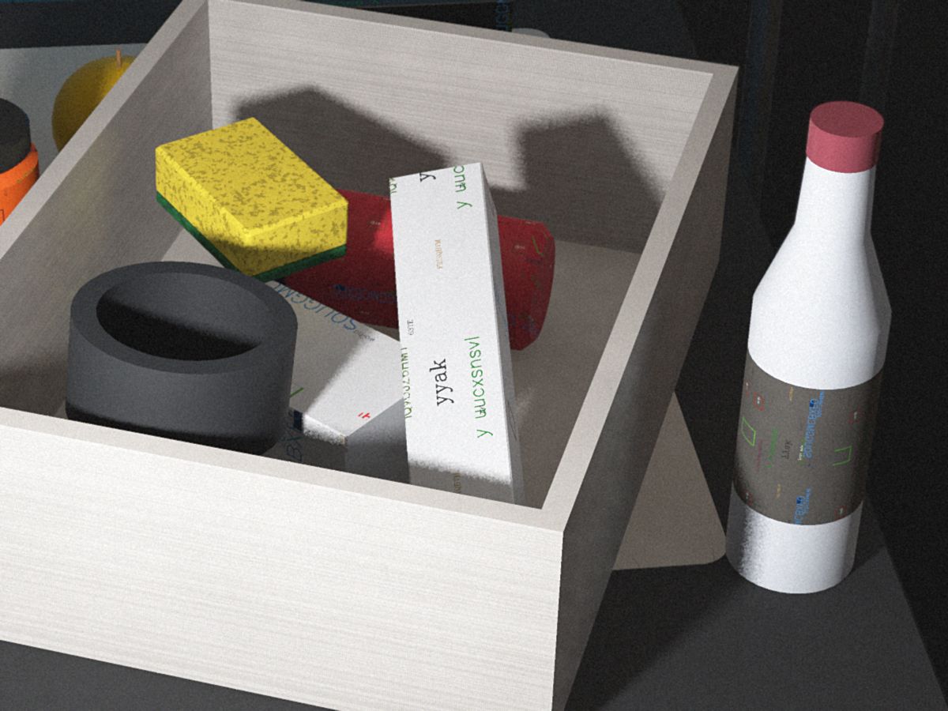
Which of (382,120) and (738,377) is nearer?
(738,377)

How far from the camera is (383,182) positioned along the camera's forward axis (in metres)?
1.370

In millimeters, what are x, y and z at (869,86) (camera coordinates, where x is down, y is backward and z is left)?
(-292, -2680, -429)

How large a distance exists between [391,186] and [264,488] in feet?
0.684

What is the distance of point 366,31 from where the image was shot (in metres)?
1.319

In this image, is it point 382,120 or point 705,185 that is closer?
point 705,185

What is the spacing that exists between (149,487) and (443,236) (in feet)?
0.648

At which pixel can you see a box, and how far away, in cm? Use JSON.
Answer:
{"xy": [455, 336], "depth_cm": 109.1}

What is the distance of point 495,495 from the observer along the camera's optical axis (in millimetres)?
1038

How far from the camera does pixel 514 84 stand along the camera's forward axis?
51.70 inches

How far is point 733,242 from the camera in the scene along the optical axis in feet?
4.498

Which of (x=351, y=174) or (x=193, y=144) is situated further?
(x=351, y=174)

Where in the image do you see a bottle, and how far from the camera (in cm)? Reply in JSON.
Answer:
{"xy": [813, 371], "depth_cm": 105.6}

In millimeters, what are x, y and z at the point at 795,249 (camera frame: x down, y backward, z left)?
(-45, -1045, -136)

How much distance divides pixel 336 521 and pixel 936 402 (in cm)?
140.7

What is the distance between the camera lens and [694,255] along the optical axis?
48.68 inches

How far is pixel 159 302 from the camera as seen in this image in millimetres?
1099

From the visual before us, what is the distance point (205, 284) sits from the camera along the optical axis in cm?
109.7

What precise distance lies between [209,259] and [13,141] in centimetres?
19.1
